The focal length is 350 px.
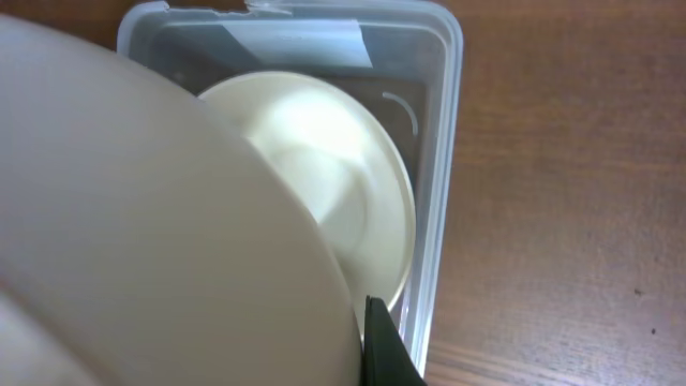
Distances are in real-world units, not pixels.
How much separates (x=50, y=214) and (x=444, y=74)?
150 mm

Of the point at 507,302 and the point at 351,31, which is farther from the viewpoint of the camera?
the point at 507,302

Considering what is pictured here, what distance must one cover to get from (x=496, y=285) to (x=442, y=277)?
0.038 m

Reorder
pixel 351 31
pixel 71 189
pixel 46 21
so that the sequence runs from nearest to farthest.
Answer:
pixel 71 189, pixel 351 31, pixel 46 21

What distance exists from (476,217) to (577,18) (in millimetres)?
147

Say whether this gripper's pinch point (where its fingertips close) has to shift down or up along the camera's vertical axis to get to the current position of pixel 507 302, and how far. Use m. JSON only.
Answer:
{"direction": "down", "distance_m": 0.045}

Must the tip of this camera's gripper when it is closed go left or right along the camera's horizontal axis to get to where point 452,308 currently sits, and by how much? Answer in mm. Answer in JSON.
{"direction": "right", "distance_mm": 84}

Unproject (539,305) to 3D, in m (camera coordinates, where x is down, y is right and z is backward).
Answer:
(0.080, 0.140, -0.242)

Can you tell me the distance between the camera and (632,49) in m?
0.221

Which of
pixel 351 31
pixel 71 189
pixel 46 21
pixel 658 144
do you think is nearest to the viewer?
pixel 71 189

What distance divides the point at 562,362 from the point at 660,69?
204mm

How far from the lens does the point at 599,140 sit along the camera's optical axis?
0.750ft

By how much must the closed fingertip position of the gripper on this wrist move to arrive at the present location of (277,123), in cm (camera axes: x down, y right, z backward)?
(-7.9, -4.0, -13.0)

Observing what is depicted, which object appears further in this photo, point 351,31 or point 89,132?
point 351,31

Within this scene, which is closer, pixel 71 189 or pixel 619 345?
pixel 71 189

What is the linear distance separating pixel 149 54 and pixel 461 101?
206 mm

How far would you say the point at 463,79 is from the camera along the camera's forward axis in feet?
0.812

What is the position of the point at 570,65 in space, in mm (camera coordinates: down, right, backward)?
(-84, 154, -230)

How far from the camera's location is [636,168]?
224mm

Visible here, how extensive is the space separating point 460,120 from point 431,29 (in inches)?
4.13

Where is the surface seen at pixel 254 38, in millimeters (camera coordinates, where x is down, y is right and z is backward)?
(-91, -51, -205)

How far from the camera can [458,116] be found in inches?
9.83

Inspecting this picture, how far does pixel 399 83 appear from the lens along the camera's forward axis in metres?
0.258

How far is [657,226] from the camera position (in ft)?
0.731

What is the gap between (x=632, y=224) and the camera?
0.226 metres

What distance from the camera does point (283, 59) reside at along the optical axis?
0.234 m

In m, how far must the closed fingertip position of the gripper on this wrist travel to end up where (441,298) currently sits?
0.186
